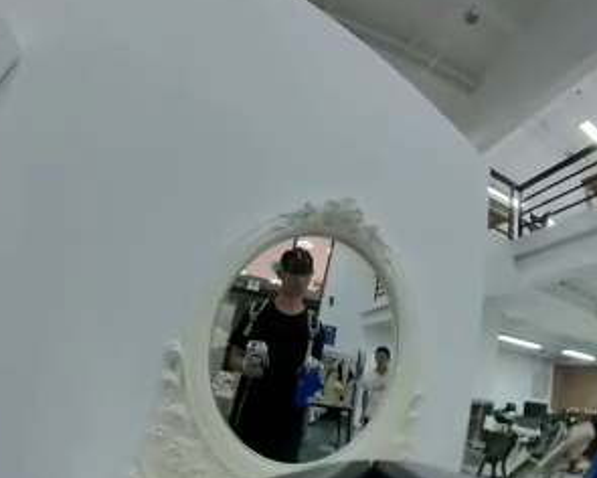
Is the surface at 231,272 out past 400mm from the camera? Answer yes or no.
yes
Which lies at the greater depth: the surface at 173,383 or the surface at 98,211?
the surface at 98,211
does the camera sit more than 400mm from the surface at 264,120
Answer yes or no.
yes
Tell me how far into the scene the surface at 417,140 sits, measured from the camera. [mm]
973mm
How far is the surface at 231,272 from the surface at 83,292? [mm]
342mm
